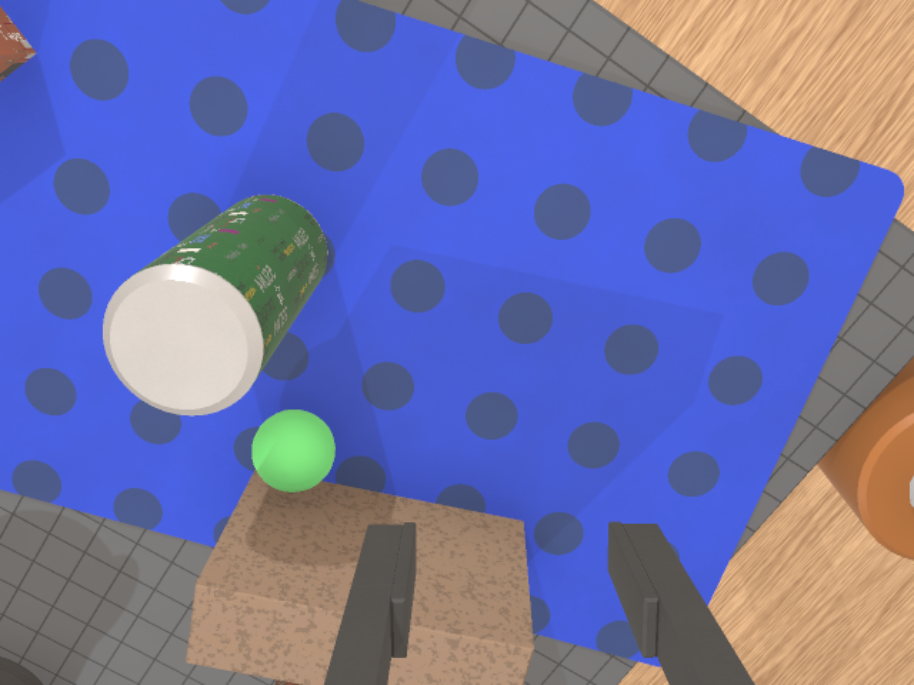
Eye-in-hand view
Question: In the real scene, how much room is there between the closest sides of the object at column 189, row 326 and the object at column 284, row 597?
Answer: approx. 3.5 in

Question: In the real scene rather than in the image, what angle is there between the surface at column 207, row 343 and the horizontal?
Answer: approx. 0 deg

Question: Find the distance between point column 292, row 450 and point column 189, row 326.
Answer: approx. 5.3 in

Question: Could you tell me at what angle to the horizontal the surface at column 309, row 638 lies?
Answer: approx. 0 deg

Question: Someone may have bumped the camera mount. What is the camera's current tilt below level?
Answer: approx. 70 deg

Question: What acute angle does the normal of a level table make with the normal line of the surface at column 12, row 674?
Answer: approx. 90 deg

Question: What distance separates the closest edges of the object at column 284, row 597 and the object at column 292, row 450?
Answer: approx. 0.2 in

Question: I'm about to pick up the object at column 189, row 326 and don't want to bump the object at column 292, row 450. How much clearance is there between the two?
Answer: approx. 1.9 in

